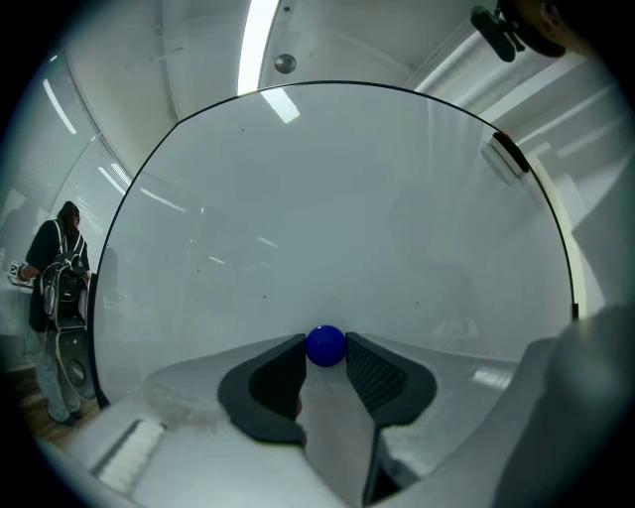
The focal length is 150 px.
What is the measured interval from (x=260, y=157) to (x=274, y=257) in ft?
0.467

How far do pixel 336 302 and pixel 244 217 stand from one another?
12.2 centimetres

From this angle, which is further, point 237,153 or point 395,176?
point 237,153

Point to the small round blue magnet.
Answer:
[324,345]

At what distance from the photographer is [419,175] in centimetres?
14.6

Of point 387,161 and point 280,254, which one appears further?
point 387,161

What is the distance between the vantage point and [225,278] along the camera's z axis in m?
0.127

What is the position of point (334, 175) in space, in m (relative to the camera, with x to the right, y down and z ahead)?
(0.016, -0.088, 0.150)

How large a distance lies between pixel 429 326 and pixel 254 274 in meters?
0.159

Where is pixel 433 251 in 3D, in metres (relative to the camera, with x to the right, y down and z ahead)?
(0.106, -0.004, 0.121)

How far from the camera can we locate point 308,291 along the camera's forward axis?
119 mm

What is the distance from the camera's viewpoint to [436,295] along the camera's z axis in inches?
4.32

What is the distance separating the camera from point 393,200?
137 mm

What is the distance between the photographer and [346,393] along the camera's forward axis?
98 mm

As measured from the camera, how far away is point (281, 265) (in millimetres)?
127

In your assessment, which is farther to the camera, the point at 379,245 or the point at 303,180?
the point at 303,180

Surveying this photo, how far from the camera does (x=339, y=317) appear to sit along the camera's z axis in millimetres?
112

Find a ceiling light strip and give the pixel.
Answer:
(261, 39)

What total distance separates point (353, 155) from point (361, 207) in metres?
0.078
